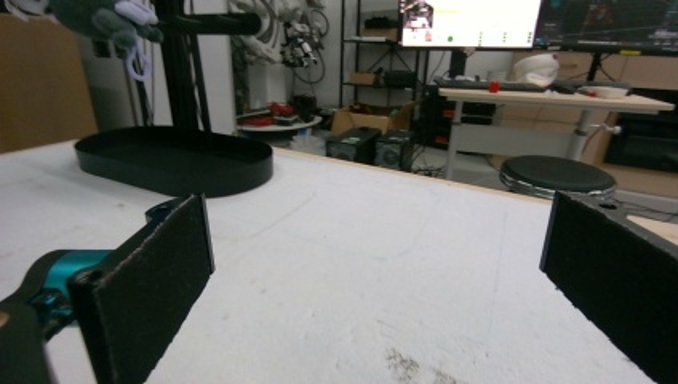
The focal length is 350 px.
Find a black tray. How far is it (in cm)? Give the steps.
Position in the image: (178, 162)
Endpoints: (79, 161), (271, 161)
Size in the image = 271 - 79 = 192 px
Real size ≈ 25.2 cm
Depth = focal length × real size / size in the image = 350 × 25.2 / 192 = 45.9 cm
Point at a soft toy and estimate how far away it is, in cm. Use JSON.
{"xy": [115, 20], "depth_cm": 31.4}
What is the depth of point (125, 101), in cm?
210.5
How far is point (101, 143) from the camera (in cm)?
52.2
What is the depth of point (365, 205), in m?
0.381
